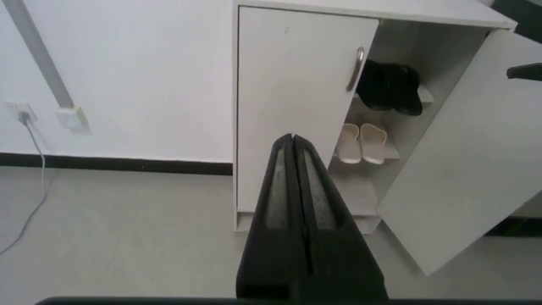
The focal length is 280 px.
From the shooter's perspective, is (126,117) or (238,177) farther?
(126,117)

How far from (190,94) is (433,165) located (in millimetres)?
563

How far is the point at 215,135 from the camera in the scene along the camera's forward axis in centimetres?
77.8

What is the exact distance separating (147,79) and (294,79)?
16.00 inches

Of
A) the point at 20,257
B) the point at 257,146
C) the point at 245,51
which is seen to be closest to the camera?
the point at 245,51

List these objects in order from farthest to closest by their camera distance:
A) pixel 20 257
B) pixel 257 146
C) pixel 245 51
pixel 20 257 → pixel 257 146 → pixel 245 51

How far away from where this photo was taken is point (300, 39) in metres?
0.381

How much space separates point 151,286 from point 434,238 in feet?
2.093

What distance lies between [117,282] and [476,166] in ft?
2.561

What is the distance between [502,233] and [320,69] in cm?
82.4

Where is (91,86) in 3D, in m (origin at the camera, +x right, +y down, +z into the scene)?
(-0.429, -0.165, 0.664)

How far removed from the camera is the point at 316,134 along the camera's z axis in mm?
504

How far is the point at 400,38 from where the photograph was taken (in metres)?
0.608

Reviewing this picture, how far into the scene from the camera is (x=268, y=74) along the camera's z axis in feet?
1.366

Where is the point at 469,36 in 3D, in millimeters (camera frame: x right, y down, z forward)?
(329, -194, 450)

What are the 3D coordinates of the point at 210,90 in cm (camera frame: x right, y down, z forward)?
(-14.5, -15.9, 67.7)

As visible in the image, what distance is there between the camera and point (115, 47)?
0.601 metres

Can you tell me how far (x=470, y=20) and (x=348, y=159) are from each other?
12.42 inches

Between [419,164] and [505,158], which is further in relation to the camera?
[419,164]

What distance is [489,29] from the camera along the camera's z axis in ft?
1.340

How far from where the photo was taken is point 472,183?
47.5 cm

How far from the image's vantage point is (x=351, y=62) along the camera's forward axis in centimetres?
40.8

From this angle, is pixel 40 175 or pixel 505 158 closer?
pixel 505 158
